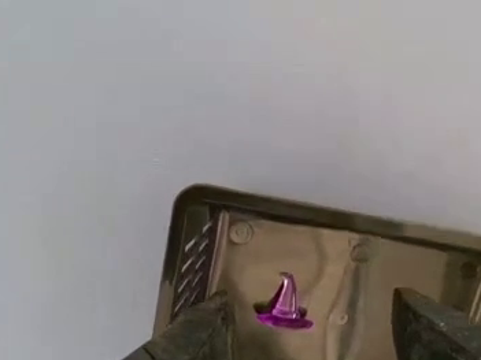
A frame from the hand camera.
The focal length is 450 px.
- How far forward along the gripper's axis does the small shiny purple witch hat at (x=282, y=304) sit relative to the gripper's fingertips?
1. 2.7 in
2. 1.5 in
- 1
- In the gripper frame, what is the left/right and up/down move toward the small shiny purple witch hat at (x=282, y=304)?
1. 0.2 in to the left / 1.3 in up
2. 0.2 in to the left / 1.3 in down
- 2
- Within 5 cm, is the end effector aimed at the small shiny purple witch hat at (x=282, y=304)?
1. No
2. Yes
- 2
